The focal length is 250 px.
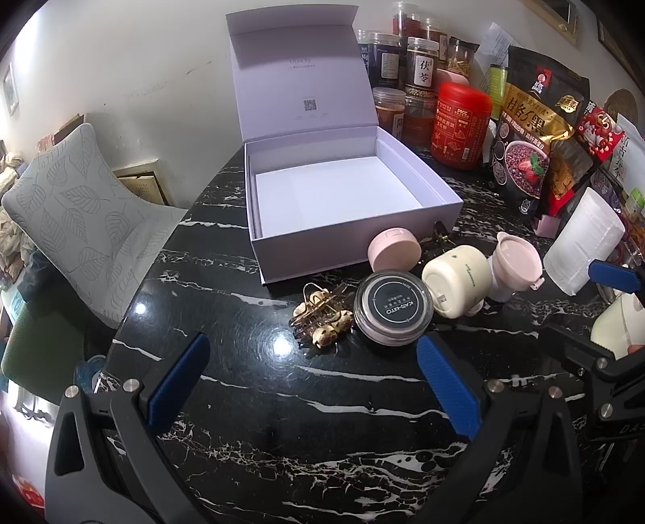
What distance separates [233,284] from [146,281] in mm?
122

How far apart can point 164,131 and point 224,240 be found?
2.080 feet

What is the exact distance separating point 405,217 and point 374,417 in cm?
17.7

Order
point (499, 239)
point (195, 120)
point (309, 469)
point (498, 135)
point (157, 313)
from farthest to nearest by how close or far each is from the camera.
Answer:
point (195, 120) > point (498, 135) > point (157, 313) > point (499, 239) > point (309, 469)

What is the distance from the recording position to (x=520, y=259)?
0.18m

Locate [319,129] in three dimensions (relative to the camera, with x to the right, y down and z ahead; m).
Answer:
(0.008, -0.202, 0.351)

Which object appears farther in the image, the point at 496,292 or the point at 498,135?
the point at 498,135

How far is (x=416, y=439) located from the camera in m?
0.14

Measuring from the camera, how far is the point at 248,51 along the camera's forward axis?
0.29 m

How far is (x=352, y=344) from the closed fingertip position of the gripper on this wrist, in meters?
0.08

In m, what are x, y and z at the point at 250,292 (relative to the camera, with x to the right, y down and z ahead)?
(-0.064, 0.034, 0.237)

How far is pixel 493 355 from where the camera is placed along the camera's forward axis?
0.17 metres

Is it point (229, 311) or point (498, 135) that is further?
point (498, 135)

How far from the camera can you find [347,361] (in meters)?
0.19

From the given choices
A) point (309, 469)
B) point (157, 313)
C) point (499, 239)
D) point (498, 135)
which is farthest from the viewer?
point (498, 135)

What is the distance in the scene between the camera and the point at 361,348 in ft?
0.64

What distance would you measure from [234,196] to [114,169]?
88.3cm

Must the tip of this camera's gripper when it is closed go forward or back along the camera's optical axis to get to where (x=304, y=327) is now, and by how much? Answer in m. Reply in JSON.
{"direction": "forward", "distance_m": 0.065}

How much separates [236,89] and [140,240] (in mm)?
621

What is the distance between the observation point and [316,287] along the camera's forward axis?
0.781ft

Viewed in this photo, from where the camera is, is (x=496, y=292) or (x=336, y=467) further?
(x=496, y=292)

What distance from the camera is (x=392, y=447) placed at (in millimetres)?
139

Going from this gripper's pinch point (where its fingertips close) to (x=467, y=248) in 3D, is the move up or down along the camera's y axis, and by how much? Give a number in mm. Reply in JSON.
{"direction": "up", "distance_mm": 43}

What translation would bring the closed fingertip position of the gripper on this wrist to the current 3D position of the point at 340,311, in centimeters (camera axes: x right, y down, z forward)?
(2.1, 0.8, 6.7)

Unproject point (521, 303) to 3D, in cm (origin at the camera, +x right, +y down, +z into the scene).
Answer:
(23.4, 5.1, 20.5)

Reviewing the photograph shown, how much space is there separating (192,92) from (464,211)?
71.8 centimetres

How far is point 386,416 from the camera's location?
157mm
